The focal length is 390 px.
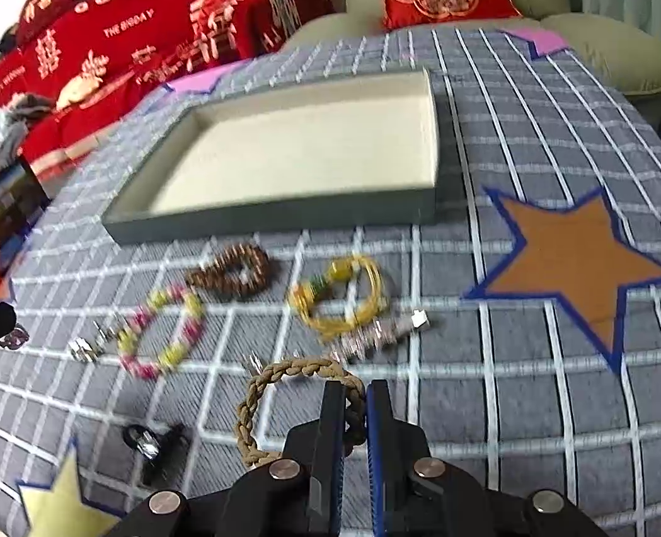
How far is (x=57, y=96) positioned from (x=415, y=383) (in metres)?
2.354

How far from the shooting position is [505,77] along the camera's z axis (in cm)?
39.6

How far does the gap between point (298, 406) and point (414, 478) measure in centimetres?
13.5

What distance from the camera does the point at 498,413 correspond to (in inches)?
6.59

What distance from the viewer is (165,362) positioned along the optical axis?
0.753ft

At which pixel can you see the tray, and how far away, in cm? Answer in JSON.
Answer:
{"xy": [275, 225], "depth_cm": 27.9}

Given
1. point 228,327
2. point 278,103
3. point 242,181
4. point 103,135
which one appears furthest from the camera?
point 103,135

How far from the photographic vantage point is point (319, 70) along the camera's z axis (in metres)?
0.502

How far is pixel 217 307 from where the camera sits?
25.5 cm

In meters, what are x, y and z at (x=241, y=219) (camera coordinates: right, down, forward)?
(-0.066, -0.036, 0.280)

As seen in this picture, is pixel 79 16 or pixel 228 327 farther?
pixel 79 16

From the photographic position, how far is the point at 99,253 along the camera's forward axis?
341 millimetres

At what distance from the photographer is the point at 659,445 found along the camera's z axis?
0.128 meters

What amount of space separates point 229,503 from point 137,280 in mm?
277

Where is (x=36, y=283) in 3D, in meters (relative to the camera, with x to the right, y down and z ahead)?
(-0.333, 0.009, 0.347)

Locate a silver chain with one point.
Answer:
(375, 333)

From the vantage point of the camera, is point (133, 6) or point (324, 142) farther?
point (133, 6)

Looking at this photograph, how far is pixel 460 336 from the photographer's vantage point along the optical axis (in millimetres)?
200

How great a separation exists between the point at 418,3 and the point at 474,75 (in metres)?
0.730
